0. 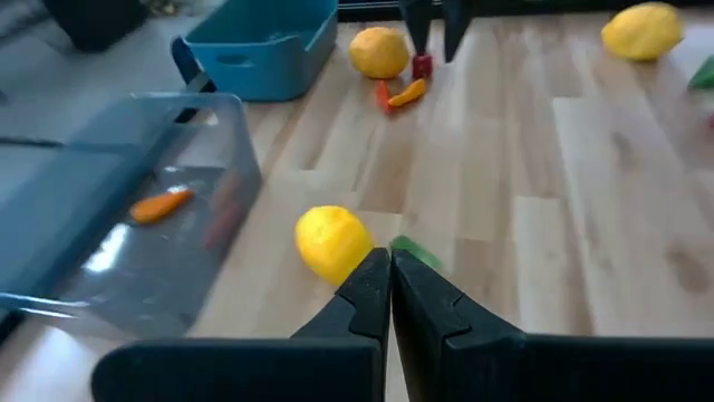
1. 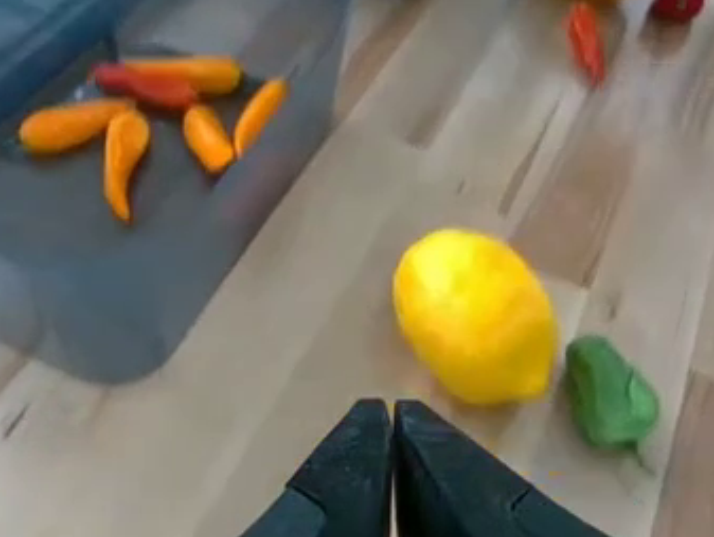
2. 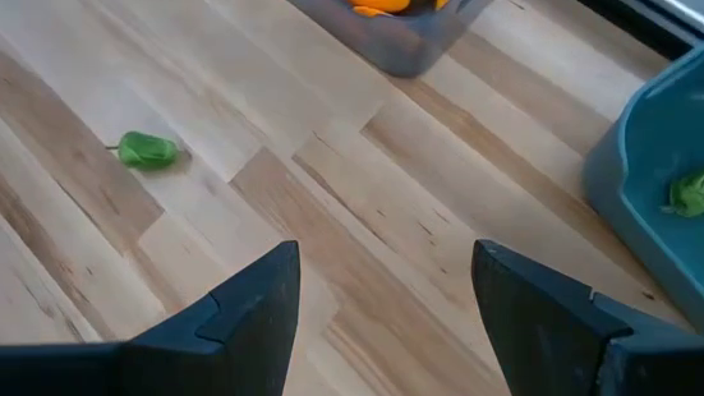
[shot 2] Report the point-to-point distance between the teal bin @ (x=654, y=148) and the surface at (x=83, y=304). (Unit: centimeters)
39.8
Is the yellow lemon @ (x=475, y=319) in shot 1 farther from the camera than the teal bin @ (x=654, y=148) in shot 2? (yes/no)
No.
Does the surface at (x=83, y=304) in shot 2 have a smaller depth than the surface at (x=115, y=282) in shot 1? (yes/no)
No.
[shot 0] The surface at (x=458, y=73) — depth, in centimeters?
43.1
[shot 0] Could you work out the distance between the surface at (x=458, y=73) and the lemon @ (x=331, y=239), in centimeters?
29.8
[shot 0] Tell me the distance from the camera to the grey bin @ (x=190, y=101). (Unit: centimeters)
32.4
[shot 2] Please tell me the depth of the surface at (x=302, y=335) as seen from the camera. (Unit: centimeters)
26.7
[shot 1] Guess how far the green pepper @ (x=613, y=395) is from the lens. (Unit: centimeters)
23.5
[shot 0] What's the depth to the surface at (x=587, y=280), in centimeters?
24.2
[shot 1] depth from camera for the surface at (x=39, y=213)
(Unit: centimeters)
28.6
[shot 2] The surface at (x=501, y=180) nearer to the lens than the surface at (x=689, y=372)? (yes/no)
No.
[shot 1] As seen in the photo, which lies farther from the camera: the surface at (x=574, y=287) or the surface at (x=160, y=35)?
surface at (x=160, y=35)
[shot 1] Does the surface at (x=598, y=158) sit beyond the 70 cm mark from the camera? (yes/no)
No.
